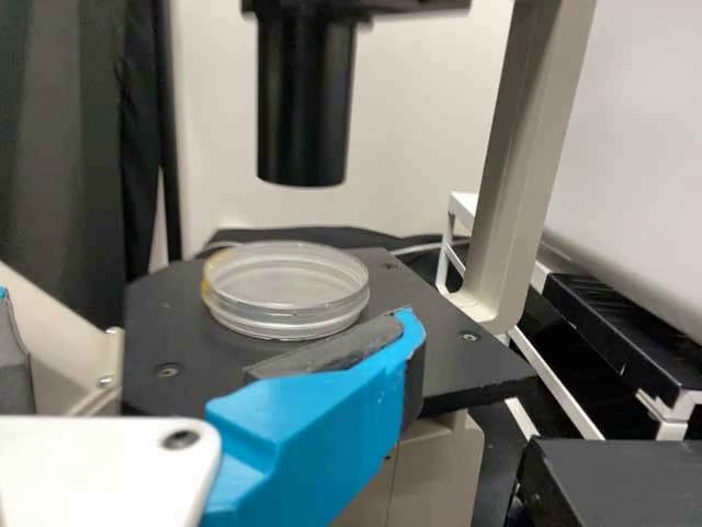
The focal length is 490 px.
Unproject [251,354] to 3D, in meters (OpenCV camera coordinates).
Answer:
(-0.048, 0.047, 0.246)

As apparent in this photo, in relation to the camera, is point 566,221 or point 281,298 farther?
point 566,221

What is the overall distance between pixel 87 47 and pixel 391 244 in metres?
0.556

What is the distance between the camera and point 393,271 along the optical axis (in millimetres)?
350

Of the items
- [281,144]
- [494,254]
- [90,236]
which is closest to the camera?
[281,144]

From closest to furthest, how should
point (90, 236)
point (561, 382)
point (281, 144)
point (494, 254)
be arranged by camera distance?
point (281, 144) → point (494, 254) → point (561, 382) → point (90, 236)

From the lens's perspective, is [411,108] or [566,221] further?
[411,108]

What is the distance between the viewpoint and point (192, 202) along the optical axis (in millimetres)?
964

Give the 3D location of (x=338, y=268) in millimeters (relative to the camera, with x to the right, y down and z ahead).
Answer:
(-5, 5, 284)

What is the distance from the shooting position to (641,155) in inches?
13.29

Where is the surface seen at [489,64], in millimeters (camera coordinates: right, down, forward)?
(263, -360, 915)

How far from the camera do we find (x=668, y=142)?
1.038 feet

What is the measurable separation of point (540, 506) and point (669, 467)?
6.4 centimetres

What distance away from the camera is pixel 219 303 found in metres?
0.257

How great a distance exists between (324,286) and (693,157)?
0.773 feet

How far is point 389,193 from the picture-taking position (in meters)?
0.983

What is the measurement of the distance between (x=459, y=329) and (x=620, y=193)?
17.4cm

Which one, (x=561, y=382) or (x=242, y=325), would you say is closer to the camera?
(x=242, y=325)

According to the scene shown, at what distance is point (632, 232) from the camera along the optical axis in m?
0.343

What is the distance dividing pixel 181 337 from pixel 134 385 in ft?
0.129

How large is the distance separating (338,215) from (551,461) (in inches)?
31.43

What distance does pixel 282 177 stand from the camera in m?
0.232

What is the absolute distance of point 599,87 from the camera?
37.5cm
